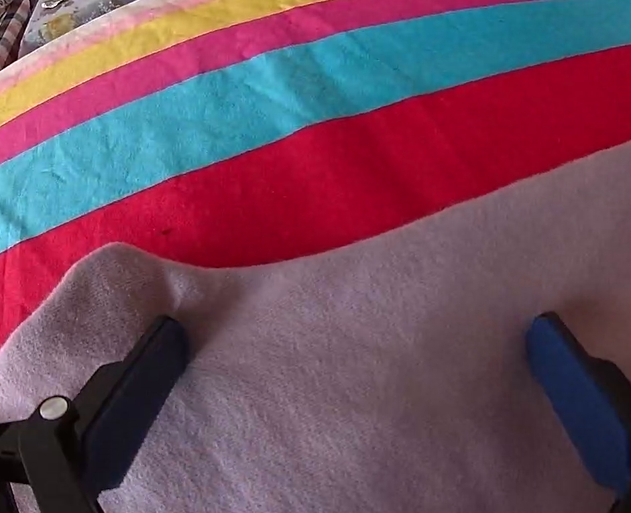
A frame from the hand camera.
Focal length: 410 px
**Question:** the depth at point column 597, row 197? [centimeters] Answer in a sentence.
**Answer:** Point column 597, row 197 lies at roughly 11.8 centimeters from the camera.

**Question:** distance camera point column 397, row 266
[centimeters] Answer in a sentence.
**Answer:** Point column 397, row 266 sits 11.7 centimeters from the camera.

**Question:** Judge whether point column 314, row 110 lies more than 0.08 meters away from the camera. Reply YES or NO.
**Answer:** YES

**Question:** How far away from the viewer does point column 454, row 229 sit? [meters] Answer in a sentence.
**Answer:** The distance between the lens and point column 454, row 229 is 0.120 meters.

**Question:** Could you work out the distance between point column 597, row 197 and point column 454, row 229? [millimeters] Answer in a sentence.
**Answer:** Taking depth into account, point column 597, row 197 and point column 454, row 229 are 56 millimeters apart.

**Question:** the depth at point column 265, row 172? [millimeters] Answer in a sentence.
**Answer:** Along the camera's viewing axis, point column 265, row 172 is 154 millimeters out.

